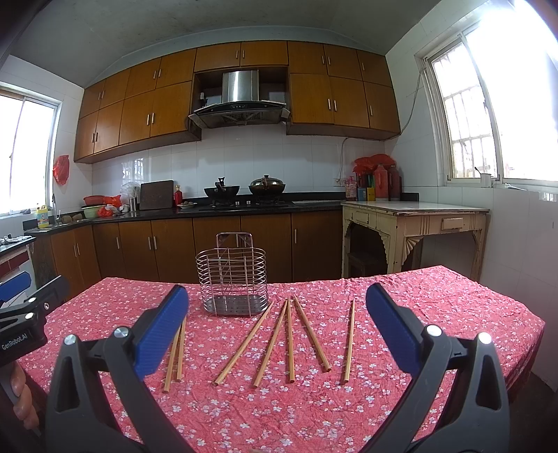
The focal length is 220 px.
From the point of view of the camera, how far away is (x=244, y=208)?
1.597 metres

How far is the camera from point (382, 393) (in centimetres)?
19.3

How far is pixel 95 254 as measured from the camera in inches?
58.83

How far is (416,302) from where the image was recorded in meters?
0.413

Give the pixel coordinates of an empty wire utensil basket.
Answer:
(231,283)

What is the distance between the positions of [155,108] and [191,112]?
1.285 ft

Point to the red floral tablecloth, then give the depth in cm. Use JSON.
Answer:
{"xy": [436, 303], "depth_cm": 38.8}

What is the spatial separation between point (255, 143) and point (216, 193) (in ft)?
2.313

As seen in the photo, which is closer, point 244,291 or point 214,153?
point 244,291

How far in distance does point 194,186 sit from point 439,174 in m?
2.256

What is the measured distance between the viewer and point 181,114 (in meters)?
1.576

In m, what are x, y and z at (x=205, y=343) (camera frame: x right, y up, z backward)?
(-0.129, -0.206, -0.323)

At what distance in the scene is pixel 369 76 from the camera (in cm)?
161.5

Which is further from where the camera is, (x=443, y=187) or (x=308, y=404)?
(x=443, y=187)

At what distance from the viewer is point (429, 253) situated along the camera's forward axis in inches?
59.14

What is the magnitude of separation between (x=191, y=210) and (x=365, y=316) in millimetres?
1576

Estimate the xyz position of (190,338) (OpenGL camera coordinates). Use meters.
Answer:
(-0.162, -0.205, -0.331)

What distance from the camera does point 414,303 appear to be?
1.356 feet

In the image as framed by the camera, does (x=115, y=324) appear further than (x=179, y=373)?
Yes
